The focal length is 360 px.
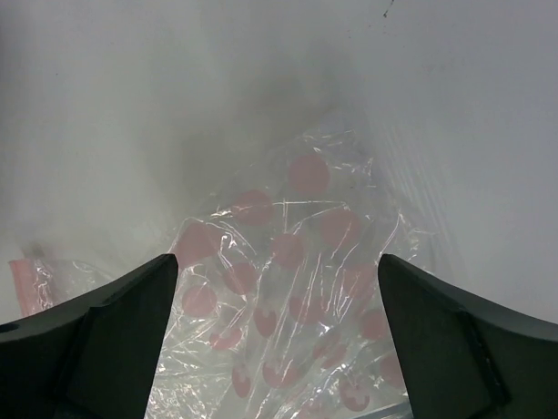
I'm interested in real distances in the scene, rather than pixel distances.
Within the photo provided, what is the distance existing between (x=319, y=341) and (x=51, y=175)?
249 mm

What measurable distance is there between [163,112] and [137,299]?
18.9 cm

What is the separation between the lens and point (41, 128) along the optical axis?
270 millimetres

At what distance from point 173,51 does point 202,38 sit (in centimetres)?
2.3

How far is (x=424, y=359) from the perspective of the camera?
103mm

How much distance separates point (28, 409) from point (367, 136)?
24.5cm

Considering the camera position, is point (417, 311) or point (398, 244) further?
point (398, 244)

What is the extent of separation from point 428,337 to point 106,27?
11.17 inches

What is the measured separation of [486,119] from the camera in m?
0.258

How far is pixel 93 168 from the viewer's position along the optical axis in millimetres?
273

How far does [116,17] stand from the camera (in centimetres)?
25.6

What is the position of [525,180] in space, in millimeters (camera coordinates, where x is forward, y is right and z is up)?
(264, 185, 21)

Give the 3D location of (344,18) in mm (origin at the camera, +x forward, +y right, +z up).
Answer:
(252, 46, 134)

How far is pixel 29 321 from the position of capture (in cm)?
8.2

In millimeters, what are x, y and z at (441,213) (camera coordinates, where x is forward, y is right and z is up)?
(269, 124, -3)

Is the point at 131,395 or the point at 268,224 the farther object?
the point at 268,224

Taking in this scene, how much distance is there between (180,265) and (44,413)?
217mm

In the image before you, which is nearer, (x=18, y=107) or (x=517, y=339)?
(x=517, y=339)

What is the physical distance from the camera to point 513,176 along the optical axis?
0.264 m

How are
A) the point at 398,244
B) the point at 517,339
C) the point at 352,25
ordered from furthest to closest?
the point at 398,244
the point at 352,25
the point at 517,339

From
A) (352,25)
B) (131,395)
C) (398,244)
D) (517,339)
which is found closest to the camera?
(517,339)

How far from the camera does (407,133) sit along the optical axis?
262 mm

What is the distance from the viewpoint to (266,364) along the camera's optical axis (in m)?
0.295
